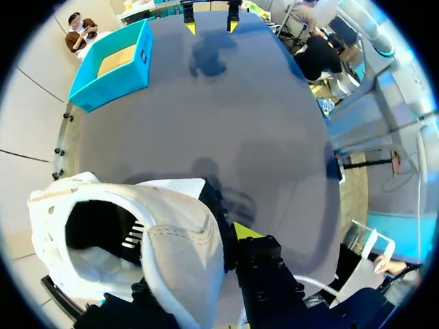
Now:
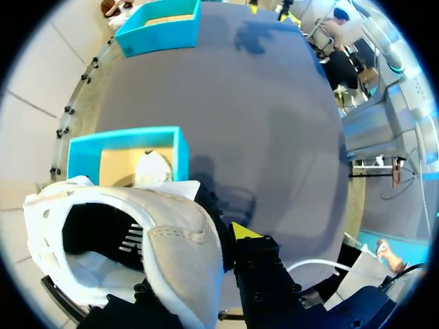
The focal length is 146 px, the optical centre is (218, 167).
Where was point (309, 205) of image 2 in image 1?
[293, 234]
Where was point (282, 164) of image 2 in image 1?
[258, 205]
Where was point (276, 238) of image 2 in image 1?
hidden
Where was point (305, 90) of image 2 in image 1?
[280, 106]
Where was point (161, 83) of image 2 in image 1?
[123, 141]
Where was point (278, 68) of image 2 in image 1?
[245, 86]
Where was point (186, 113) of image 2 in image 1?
[151, 173]
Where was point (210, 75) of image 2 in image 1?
[167, 120]
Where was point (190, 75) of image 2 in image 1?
[147, 126]
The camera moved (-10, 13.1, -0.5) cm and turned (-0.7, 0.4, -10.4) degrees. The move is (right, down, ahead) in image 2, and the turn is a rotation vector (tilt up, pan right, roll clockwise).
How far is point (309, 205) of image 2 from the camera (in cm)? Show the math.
Match in image 1: (293, 234)
Lens distortion: too large to triangulate
Depth by eye: about 40.5 cm
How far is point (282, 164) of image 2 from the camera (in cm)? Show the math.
Match in image 1: (258, 205)
Lens distortion: too large to triangulate
Depth by eye: about 40.4 cm
